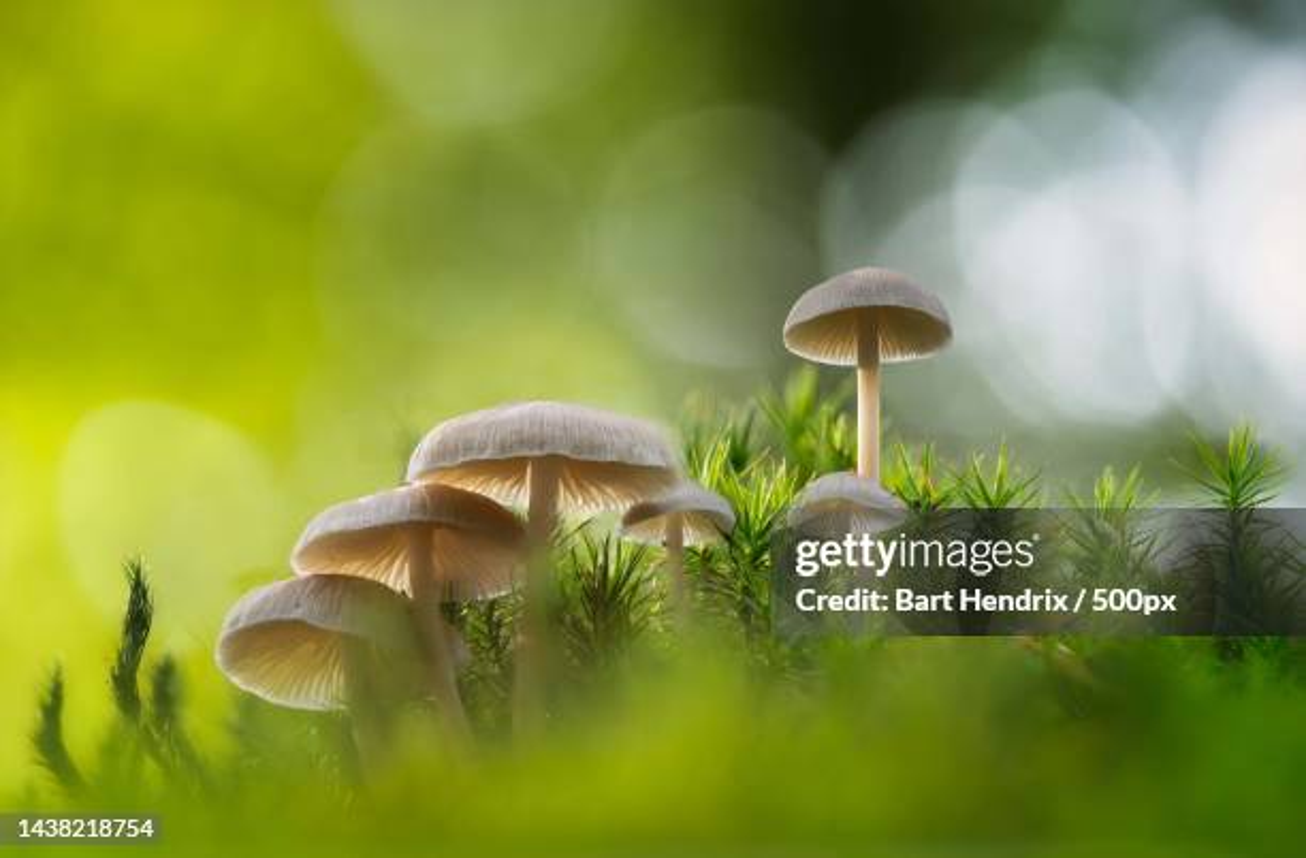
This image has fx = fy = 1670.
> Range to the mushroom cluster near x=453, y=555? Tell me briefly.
22.1 centimeters, roughly.
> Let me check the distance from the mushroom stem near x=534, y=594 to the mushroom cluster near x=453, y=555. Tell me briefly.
Roughly 2.2 centimeters.
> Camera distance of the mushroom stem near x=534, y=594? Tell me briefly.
Around 20.3 centimeters.
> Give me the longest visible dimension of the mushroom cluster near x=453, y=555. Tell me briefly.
Maybe 6.1 centimeters.
